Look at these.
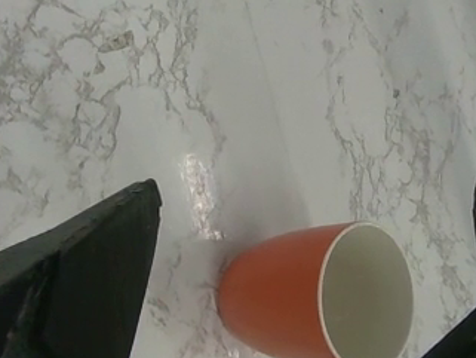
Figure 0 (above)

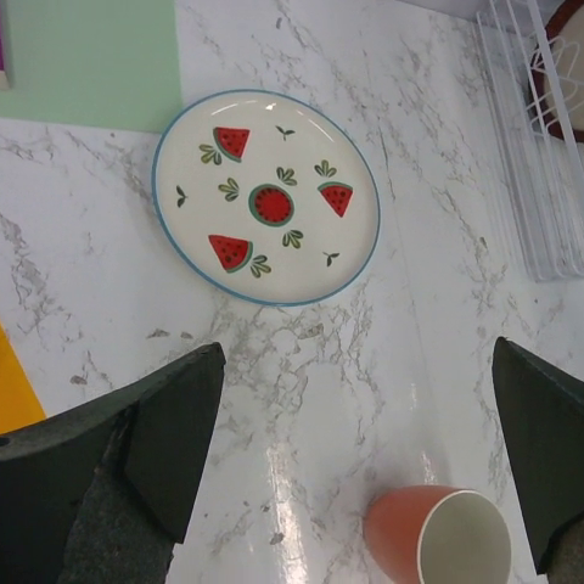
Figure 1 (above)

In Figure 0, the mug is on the right.
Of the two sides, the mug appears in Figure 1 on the right.
